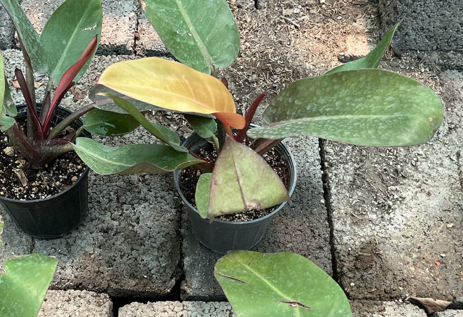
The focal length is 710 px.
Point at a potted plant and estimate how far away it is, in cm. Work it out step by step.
Position in the image: (243, 147)
Endpoints: (82, 156), (440, 109)
Apparent size = sqrt((440 - 82)^2 + (156 - 109)^2) = 361 px
Physical size ≈ 33.5 cm
Distance = focal length * physical size / apparent size = 710 * 33.5 / 361 = 65.9 cm
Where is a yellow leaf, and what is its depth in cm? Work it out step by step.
Position in the image: (172, 87)
Endpoints: (105, 70), (244, 118)
Apparent size = sqrt((244 - 105)^2 + (118 - 70)^2) = 147 px
Physical size ≈ 13.0 cm
Distance = focal length * physical size / apparent size = 710 * 13.0 / 147 = 62.8 cm
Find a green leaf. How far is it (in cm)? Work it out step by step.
Position in the image: (354, 109)
Endpoints: (264, 112), (441, 108)
Apparent size = sqrt((441 - 264)^2 + (112 - 108)^2) = 177 px
Physical size ≈ 16.1 cm
Distance = focal length * physical size / apparent size = 710 * 16.1 / 177 = 64.6 cm
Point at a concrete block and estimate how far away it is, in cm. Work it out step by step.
Position in the image: (280, 233)
Endpoints: (181, 295), (322, 193)
Apparent size = sqrt((322 - 181)^2 + (295 - 193)^2) = 174 px
Physical size ≈ 22.4 cm
Distance = focal length * physical size / apparent size = 710 * 22.4 / 174 = 91.4 cm
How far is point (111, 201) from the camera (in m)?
0.917
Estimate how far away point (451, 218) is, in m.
0.938
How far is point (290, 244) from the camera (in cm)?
90.6
